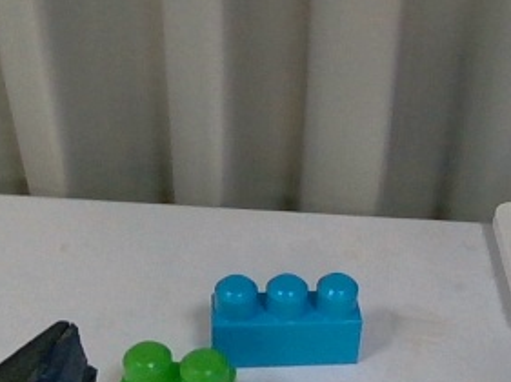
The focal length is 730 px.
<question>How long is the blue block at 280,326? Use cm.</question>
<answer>I make the blue block at 280,326 about 9.5 cm.</answer>
